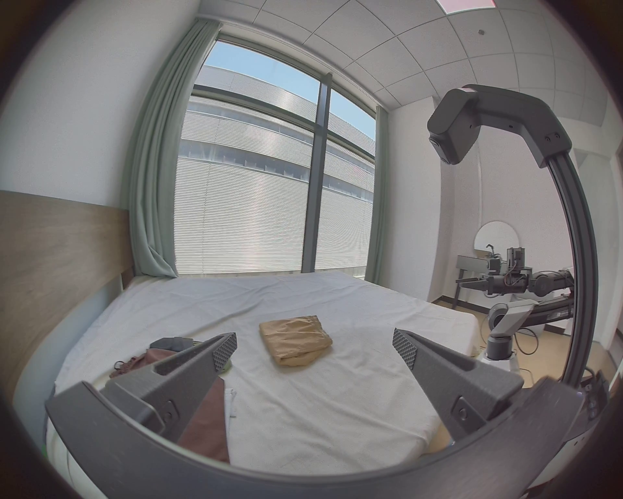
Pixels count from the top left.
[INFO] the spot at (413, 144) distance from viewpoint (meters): 1.85
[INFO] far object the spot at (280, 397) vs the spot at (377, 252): spot at (377, 252)
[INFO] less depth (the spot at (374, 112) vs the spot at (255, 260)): spot at (255, 260)
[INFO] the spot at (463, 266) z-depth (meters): 1.73
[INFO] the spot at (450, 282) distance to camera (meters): 2.03
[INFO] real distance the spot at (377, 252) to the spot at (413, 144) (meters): 1.60
